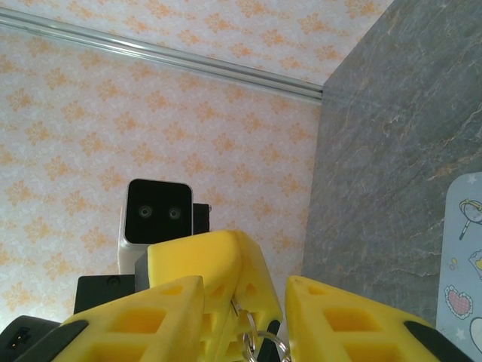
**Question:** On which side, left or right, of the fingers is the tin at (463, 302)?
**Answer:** Right

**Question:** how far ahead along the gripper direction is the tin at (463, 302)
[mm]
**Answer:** Around 54 millimeters

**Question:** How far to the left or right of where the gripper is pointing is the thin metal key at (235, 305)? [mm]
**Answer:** 3 millimeters left

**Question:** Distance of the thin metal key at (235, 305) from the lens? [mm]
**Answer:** Around 99 millimeters

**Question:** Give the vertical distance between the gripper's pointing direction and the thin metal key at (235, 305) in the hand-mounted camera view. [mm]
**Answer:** 10 millimeters down

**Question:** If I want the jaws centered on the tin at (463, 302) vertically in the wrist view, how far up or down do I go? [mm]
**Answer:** 68 millimeters down

